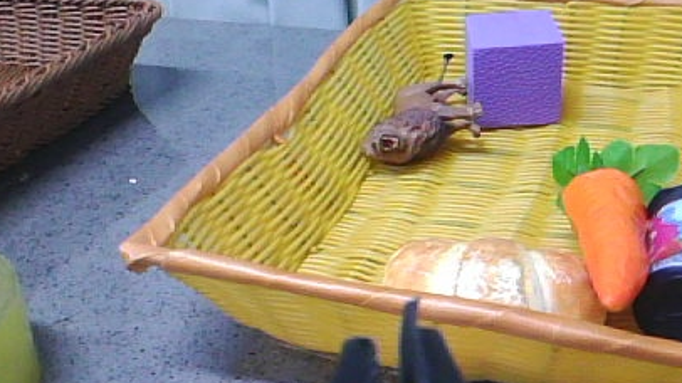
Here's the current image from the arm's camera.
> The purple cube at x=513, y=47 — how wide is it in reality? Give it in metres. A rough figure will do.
Around 0.06 metres, I'd say.
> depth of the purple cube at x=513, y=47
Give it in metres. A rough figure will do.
0.54 metres or so.
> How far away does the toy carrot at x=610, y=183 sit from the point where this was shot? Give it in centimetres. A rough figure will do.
I'd say 41 centimetres.
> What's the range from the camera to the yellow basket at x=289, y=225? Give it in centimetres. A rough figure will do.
Roughly 44 centimetres from the viewpoint.
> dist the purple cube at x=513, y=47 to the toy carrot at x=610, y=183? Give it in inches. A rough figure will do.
Estimated: 6 inches.
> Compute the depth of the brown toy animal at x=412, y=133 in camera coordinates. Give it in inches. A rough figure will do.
It's 20 inches away.
